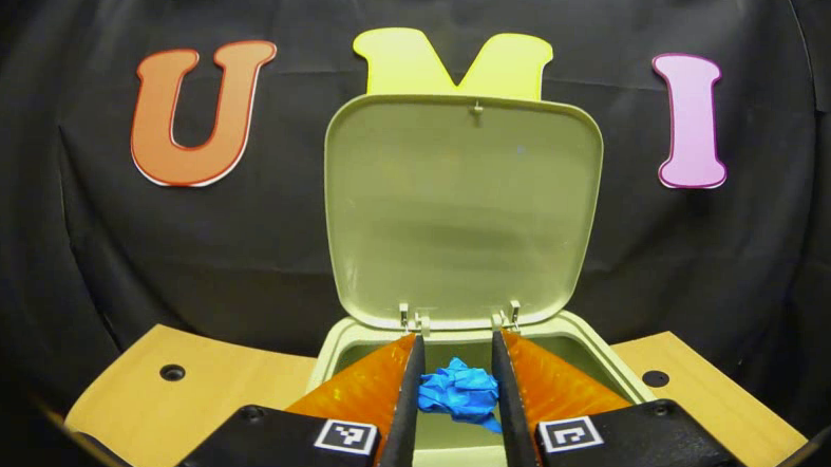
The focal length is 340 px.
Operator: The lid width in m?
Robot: roughly 0.171 metres
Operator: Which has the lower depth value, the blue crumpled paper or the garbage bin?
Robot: the blue crumpled paper
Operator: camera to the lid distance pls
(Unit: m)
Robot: roughly 0.204 metres
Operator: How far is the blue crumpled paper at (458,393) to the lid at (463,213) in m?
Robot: roughly 0.120 metres
